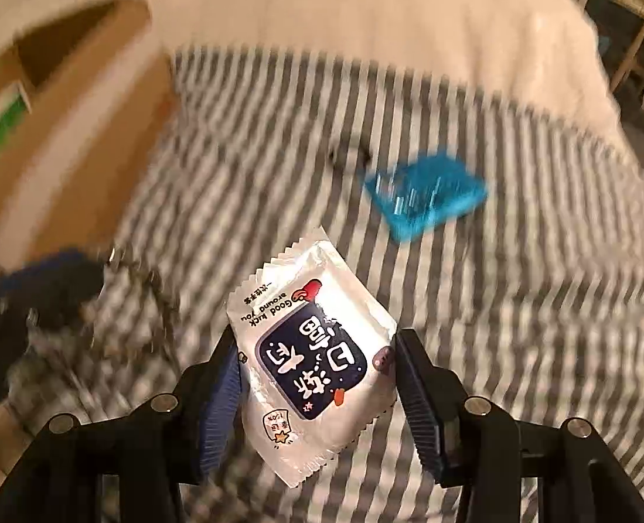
Question: Do you have the white sachet in sight? (yes/no)
Answer: yes

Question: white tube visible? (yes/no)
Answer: no

